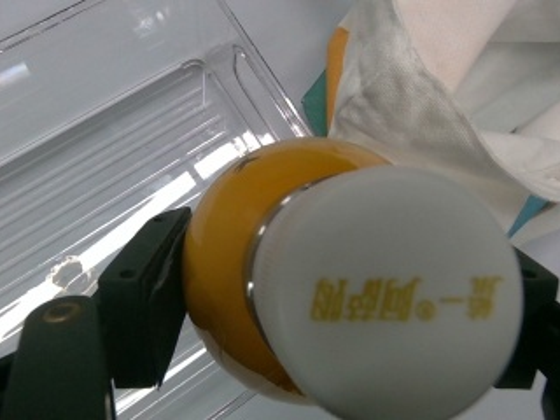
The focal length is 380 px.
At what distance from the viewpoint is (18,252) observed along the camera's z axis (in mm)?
198

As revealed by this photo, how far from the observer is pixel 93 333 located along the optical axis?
0.061m

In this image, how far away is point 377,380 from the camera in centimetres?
5.2

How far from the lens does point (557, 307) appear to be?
2.84 inches

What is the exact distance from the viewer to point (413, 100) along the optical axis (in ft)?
0.432

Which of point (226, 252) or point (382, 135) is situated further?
point (382, 135)

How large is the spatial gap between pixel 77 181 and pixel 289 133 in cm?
12.3

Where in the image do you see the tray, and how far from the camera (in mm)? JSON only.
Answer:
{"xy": [76, 175], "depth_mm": 207}

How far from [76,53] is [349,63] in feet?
0.527

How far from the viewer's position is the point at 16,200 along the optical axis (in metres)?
0.200

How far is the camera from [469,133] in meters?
0.134

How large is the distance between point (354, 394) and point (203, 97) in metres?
0.202

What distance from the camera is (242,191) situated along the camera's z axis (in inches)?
3.08

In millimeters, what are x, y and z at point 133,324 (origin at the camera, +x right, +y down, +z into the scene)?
(-27, 21, 69)

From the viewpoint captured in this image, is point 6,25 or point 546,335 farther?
point 6,25

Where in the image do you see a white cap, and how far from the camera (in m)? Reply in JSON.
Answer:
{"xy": [389, 291], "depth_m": 0.051}

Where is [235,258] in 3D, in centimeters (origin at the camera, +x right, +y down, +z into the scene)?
(-0.9, 0.9, 7.4)

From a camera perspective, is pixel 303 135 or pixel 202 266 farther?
pixel 303 135

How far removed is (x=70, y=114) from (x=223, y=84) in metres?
0.088
